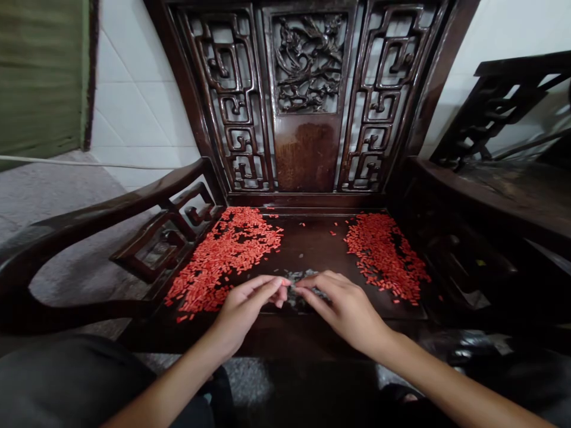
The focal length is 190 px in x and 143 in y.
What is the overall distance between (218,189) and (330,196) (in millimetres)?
367

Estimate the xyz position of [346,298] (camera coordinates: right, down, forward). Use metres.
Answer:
(0.080, 0.144, 0.235)

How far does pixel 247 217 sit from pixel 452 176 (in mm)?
552

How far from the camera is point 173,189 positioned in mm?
400

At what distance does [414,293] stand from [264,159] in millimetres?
557

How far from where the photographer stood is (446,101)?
1.504 feet

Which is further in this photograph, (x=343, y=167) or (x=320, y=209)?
(x=320, y=209)

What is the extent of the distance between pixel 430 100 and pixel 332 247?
505 millimetres

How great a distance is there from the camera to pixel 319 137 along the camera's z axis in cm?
47.4

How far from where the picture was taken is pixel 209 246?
500 millimetres

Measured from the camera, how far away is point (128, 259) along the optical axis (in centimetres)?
31.4

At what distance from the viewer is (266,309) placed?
363mm

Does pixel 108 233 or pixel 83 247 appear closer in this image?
pixel 83 247

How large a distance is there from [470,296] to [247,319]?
399mm

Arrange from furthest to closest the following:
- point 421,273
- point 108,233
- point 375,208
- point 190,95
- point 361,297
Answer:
1. point 108,233
2. point 375,208
3. point 190,95
4. point 421,273
5. point 361,297

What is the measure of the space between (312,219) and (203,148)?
0.416 meters

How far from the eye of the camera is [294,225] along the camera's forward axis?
1.880 feet

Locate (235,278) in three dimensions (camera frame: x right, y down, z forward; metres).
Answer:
(-0.110, 0.192, 0.427)

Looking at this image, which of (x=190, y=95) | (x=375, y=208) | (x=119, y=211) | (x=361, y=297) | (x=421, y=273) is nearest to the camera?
(x=361, y=297)

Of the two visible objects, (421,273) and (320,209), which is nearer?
(421,273)

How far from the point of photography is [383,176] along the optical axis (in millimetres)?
536

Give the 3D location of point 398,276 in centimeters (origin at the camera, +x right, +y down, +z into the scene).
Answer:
(25.1, 18.2, 39.5)

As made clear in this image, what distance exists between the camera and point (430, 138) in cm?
51.4
